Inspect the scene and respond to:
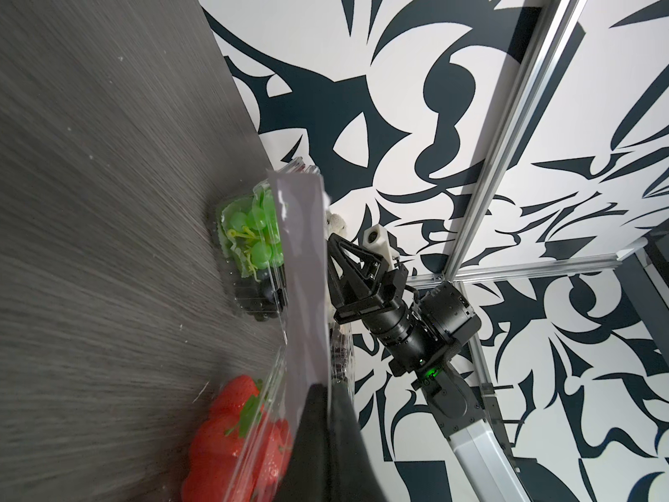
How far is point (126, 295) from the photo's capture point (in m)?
0.158

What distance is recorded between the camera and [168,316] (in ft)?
0.626

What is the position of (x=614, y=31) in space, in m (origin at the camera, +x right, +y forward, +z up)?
(0.365, 0.372, 0.269)

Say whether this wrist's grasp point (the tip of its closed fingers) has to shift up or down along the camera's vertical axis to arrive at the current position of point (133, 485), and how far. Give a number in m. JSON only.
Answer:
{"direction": "down", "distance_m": 0.072}

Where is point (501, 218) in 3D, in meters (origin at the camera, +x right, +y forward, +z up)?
(0.424, 0.730, 0.079)

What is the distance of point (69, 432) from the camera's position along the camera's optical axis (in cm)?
12.3

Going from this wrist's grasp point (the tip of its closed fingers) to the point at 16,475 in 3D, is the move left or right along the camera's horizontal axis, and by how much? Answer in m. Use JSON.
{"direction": "left", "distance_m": 0.117}

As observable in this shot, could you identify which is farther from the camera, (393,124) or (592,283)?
(592,283)

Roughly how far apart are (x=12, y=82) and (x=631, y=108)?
73.6 centimetres

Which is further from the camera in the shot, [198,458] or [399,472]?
[399,472]

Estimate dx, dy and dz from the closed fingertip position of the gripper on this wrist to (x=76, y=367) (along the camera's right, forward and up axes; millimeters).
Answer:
(-117, 31, -4)

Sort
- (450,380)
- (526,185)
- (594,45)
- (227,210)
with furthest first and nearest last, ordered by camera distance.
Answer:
1. (526,185)
2. (594,45)
3. (450,380)
4. (227,210)

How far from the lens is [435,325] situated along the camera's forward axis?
0.363m

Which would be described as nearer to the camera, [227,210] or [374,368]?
[227,210]

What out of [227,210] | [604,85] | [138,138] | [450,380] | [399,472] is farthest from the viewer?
[399,472]

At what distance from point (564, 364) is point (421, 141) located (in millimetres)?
794

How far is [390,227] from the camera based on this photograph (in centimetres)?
74.0

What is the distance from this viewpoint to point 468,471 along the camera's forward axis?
0.355 m

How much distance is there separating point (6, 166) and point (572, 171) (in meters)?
0.806

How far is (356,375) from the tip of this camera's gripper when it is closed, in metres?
0.890

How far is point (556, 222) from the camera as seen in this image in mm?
763

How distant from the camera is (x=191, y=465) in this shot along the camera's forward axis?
18.1 cm

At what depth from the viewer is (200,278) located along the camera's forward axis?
234 millimetres

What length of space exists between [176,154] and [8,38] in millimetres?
108

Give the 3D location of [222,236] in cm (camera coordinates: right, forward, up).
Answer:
(-10.3, 25.3, 1.3)

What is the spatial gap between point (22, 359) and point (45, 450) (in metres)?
0.038

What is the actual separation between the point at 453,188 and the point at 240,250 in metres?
0.526
